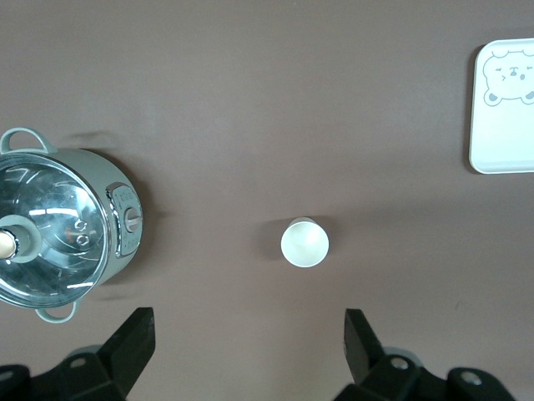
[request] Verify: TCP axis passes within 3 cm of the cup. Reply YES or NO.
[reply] NO.
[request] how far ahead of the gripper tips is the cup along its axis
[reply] 35.1 cm.
